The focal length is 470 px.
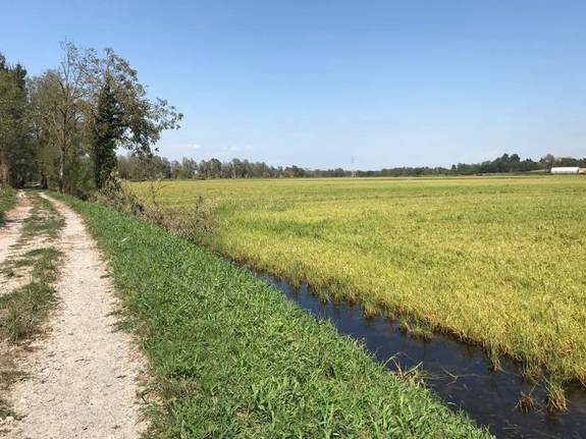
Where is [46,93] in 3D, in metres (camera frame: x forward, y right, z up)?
(48.12, -25.22, 12.92)

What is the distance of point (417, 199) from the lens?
4971cm

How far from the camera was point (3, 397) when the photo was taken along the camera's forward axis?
5.15m

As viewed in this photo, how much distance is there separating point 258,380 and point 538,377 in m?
4.95

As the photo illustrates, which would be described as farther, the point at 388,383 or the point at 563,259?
the point at 563,259

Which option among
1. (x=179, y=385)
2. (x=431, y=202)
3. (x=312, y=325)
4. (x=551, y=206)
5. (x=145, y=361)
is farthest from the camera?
(x=431, y=202)

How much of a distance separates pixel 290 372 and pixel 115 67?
4023 cm

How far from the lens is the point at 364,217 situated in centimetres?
2961

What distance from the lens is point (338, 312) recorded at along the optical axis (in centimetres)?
1139

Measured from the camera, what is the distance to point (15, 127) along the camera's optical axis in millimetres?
43212

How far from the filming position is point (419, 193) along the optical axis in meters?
62.2

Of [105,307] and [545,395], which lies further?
[105,307]

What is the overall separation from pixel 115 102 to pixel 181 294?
34.5m

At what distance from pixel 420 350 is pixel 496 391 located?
1803 millimetres

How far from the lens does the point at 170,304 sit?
26.3ft

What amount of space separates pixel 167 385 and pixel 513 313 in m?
7.26

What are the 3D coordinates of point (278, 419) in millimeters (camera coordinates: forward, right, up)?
(4332, -131, -1843)

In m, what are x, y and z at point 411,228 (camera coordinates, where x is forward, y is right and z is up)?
(23.73, 5.98, -0.47)

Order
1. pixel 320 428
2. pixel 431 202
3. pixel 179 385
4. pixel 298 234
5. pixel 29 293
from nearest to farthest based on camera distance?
pixel 320 428 < pixel 179 385 < pixel 29 293 < pixel 298 234 < pixel 431 202

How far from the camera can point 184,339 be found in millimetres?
6470

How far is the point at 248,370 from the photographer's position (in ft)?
17.8

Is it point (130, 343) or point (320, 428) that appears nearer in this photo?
point (320, 428)

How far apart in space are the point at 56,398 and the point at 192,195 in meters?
54.8
